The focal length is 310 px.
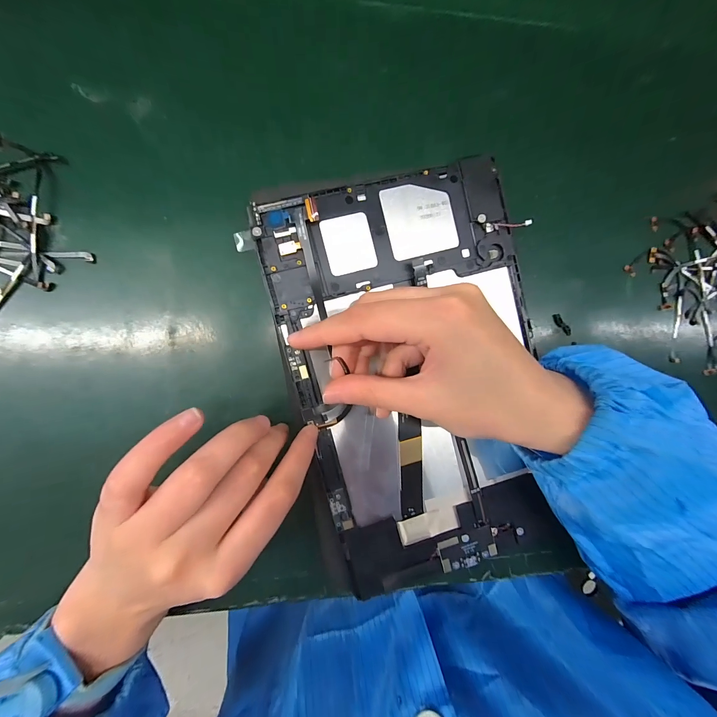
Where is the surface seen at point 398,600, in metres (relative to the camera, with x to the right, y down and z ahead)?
(0.032, 0.195, 0.248)

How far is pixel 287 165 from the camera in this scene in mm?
276

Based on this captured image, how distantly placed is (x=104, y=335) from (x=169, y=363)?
4.0cm

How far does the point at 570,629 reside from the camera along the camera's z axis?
8.08 inches

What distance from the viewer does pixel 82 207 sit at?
184mm

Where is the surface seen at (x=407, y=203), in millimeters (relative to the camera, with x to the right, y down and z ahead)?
(30, -93, 184)

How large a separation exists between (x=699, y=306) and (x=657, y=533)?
188mm

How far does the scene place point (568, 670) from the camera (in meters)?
0.198

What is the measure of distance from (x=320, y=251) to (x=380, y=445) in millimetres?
122

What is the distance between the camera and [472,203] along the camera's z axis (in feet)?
0.611

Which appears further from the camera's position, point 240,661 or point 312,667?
point 240,661

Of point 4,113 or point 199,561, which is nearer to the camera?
point 199,561

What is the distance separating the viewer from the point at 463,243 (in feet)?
0.622

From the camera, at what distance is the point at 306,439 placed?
172 millimetres

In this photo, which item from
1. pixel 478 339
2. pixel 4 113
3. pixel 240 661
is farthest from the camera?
pixel 240 661

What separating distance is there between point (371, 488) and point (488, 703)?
0.147m

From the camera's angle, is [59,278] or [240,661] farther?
[240,661]

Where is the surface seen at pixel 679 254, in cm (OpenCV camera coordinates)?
(24.6, -7.9, 23.5)

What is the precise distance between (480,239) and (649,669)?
0.898 feet

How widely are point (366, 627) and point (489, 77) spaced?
0.698 m

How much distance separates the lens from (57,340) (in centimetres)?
18.2

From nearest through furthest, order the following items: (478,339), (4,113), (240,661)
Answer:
(478,339) → (4,113) → (240,661)

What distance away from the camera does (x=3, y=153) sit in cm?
17.6
